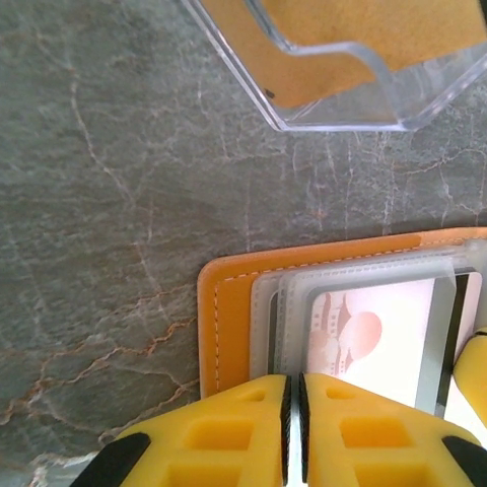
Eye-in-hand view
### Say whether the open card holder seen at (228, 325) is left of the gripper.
yes

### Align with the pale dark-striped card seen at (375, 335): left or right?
right

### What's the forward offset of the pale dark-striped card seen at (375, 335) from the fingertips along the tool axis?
11 millimeters

